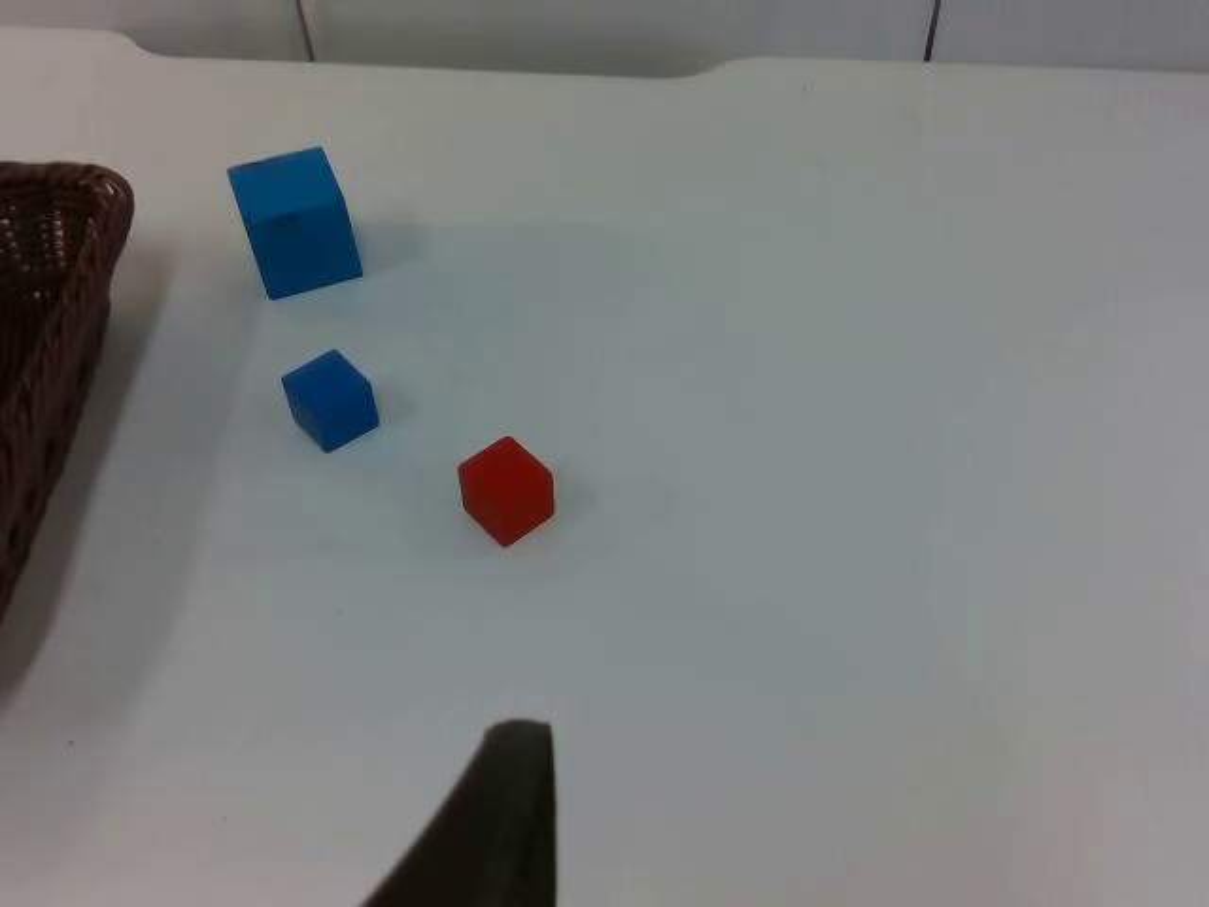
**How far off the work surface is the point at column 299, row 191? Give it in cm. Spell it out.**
Five centimetres

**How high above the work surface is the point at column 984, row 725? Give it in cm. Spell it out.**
Zero centimetres

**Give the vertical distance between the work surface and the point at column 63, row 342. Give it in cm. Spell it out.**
Seven centimetres

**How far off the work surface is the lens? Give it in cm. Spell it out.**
Thirty-nine centimetres

